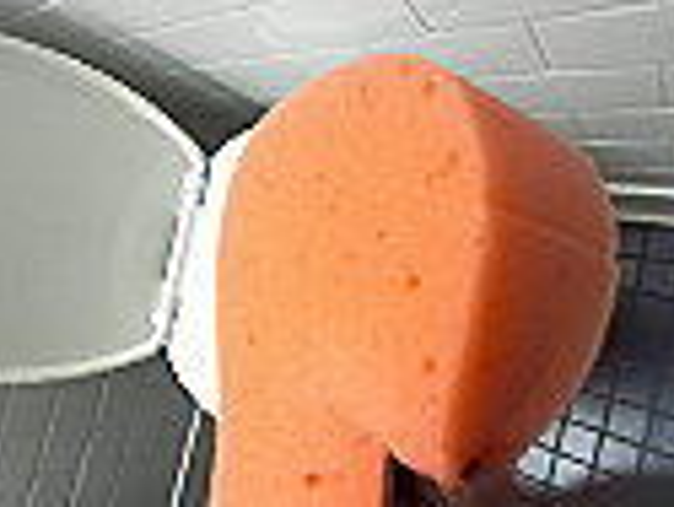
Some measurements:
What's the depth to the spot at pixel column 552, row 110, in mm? I'd estimate 582 millimeters.
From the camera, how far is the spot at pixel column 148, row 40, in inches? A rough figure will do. It's roughly 27 inches from the lens.
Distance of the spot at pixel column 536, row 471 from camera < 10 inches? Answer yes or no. no
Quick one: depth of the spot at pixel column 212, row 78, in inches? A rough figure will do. The spot at pixel column 212, row 78 sits about 30 inches away.
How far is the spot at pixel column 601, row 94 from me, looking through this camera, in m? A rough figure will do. 0.52 meters from the camera.
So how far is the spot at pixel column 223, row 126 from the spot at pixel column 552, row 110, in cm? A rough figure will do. Estimated: 65 centimeters.
